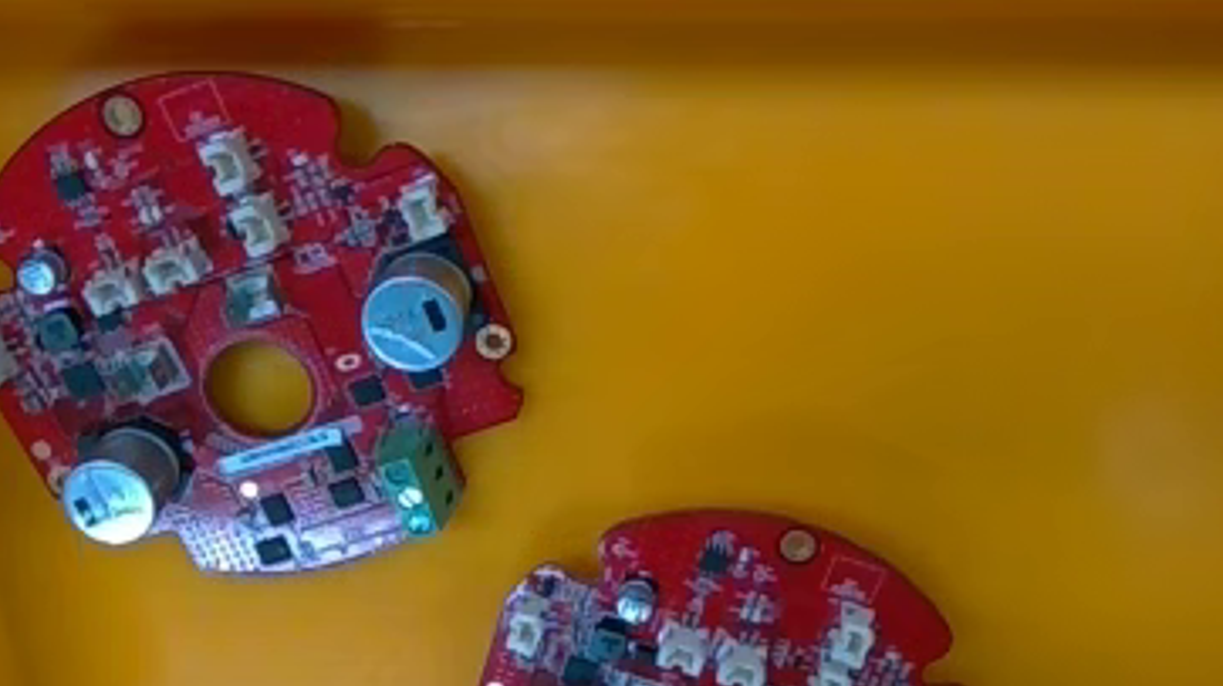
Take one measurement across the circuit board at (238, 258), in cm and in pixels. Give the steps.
True size ≈ 9.0 cm
Edges: (238, 76), (238, 569)
Apparent size = 569 - 76 = 493 px
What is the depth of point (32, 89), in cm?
22.2
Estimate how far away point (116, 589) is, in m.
0.255
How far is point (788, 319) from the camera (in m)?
0.234
